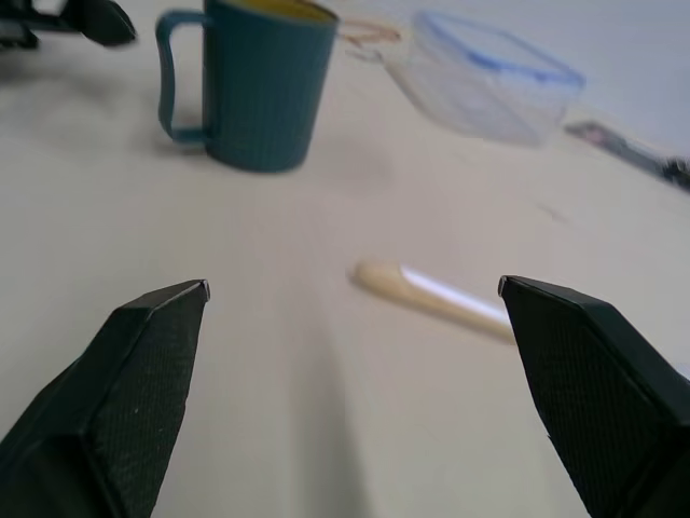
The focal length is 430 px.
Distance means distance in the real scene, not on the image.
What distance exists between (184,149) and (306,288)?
14.6 centimetres

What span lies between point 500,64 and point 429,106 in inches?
3.41

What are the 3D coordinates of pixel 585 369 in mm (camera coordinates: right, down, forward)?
(41, 18, 70)

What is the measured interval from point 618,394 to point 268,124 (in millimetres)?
233

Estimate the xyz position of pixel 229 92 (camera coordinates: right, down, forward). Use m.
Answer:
(-0.063, -0.096, 0.243)

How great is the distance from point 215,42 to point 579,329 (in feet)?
0.763

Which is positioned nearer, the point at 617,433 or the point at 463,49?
the point at 617,433

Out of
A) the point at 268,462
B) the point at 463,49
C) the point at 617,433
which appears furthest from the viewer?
the point at 463,49

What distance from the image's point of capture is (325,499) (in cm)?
13.6

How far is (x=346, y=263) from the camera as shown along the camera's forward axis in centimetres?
23.2

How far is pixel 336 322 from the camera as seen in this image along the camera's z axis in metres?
0.198

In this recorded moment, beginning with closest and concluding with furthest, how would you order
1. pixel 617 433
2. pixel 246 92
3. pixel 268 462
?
pixel 617 433, pixel 268 462, pixel 246 92

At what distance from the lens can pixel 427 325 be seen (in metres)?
0.207

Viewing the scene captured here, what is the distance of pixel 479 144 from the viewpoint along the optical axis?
413 mm

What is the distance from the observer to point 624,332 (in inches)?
2.66

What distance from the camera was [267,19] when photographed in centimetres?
21.6

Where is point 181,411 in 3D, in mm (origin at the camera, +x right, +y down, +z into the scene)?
(-31, 30, 82)

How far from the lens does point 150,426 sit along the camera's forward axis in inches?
2.71

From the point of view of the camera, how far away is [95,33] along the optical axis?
27.3cm

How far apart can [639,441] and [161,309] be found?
78mm

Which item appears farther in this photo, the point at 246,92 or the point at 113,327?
the point at 246,92

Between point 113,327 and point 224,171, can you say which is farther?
point 224,171

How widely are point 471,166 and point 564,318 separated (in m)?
0.316
